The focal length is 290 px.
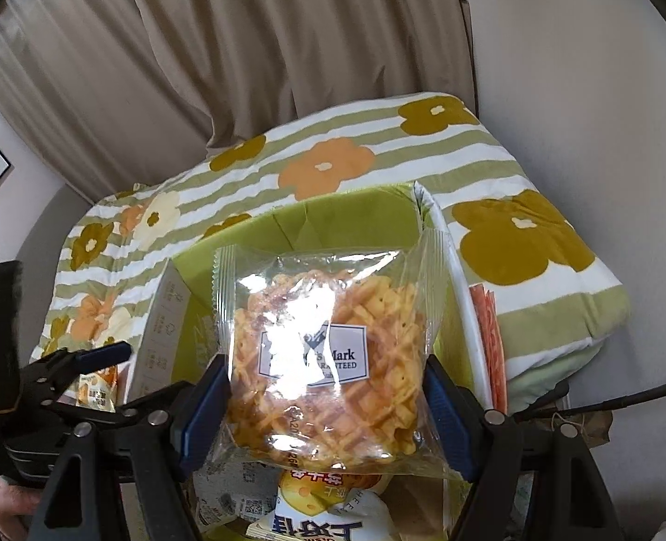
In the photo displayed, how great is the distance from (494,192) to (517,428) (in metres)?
0.592

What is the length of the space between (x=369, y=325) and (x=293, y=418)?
44mm

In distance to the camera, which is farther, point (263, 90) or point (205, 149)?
point (205, 149)

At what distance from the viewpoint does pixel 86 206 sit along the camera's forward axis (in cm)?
120.1

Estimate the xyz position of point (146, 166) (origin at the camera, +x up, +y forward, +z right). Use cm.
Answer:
(59.8, 127.9, -103.6)

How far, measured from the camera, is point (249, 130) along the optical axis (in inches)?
44.90

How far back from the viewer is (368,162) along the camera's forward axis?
29.34 inches

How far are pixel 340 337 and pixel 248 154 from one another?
41.42 inches

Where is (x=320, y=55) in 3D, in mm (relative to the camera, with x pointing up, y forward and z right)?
(862, 905, -42)

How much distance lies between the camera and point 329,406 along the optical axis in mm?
92

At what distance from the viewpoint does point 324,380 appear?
0.095 m

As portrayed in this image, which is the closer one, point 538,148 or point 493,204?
point 493,204

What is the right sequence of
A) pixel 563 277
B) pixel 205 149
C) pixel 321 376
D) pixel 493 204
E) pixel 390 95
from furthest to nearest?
pixel 205 149 > pixel 390 95 > pixel 493 204 > pixel 563 277 > pixel 321 376

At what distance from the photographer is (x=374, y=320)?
0.102 metres

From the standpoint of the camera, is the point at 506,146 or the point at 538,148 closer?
the point at 538,148

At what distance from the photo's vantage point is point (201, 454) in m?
0.066

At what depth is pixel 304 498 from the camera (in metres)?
0.133

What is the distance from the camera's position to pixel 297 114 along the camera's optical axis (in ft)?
3.744

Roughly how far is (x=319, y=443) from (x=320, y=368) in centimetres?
2.9

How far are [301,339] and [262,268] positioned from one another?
0.124 feet

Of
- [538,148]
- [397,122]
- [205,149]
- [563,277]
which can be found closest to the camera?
[563,277]

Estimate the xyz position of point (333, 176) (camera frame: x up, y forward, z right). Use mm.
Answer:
(258, 757, 2)

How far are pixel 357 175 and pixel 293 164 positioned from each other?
240 millimetres
